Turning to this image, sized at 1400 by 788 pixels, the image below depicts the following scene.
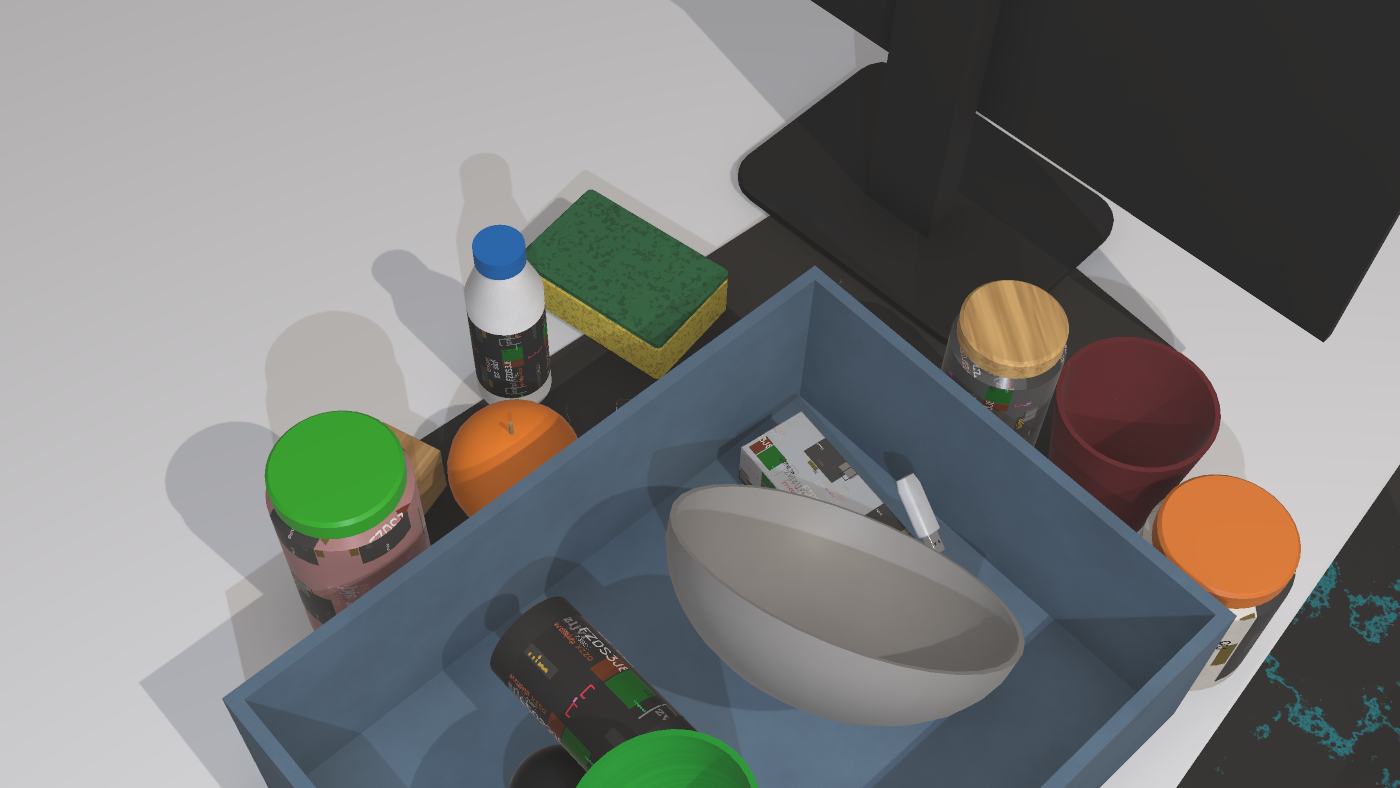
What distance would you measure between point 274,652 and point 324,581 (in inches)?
4.21

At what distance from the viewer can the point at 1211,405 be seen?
924 millimetres

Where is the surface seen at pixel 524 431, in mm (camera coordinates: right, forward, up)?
(-99, 934, -21)

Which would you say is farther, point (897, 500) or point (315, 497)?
point (897, 500)

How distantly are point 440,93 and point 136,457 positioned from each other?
0.349 meters

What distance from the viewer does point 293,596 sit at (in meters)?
0.956

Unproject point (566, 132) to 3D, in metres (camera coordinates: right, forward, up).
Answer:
(-0.094, 1.167, 0.185)

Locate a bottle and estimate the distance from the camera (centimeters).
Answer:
(507, 318), 95.1 centimeters

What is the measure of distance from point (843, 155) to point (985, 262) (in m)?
0.129

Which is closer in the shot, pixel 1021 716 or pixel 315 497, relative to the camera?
pixel 315 497

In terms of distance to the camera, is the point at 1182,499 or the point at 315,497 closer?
the point at 315,497

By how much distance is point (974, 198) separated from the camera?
1125 mm

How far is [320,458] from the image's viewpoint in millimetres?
832

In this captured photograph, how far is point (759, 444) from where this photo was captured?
3.191ft

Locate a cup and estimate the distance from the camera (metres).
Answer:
(1131, 423), 0.991 metres

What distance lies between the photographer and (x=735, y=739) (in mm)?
907

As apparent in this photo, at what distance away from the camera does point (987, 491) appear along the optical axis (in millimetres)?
929

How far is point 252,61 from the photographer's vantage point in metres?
1.199

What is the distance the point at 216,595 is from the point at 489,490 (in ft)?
0.575
